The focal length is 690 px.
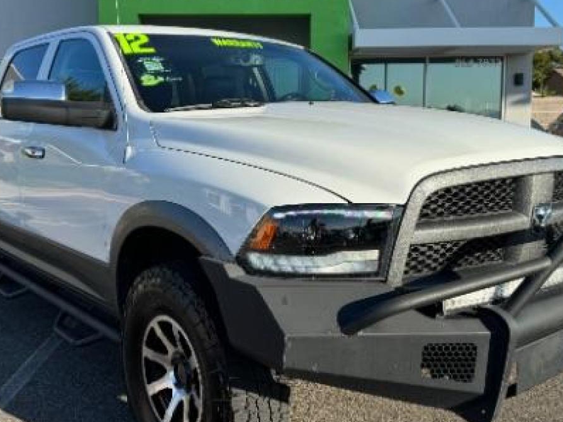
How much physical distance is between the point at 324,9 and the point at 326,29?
381 mm

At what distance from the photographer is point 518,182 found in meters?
2.61

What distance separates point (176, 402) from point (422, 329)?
1.12 m

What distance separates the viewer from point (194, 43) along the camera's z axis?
3.81 metres

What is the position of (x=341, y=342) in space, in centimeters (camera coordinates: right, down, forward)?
(19, 42, 223)

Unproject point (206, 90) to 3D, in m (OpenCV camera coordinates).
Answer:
(-0.38, -0.62, 3.48)

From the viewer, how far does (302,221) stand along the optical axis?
7.63 ft

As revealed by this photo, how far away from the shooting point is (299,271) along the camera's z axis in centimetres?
233

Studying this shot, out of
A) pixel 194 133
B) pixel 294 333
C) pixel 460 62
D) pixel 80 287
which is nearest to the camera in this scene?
pixel 294 333

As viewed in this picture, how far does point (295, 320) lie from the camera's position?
2.22 meters

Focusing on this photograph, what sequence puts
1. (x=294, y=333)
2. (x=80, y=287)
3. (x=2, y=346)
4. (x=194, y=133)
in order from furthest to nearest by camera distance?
(x=2, y=346) > (x=80, y=287) > (x=194, y=133) > (x=294, y=333)

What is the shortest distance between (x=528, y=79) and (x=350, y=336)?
14032 millimetres

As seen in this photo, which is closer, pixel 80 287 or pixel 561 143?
pixel 561 143

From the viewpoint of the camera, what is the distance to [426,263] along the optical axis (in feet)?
8.10

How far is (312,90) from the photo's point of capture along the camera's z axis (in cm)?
395

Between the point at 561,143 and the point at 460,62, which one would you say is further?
the point at 460,62

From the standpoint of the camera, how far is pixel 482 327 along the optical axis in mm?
2284

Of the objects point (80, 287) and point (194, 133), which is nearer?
point (194, 133)

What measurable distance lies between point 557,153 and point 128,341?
195cm

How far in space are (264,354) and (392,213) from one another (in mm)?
631

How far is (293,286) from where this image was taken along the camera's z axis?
2.28 meters

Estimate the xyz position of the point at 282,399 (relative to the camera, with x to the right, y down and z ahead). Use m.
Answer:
(0.00, 0.70, 2.59)

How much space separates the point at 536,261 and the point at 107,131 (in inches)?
76.8
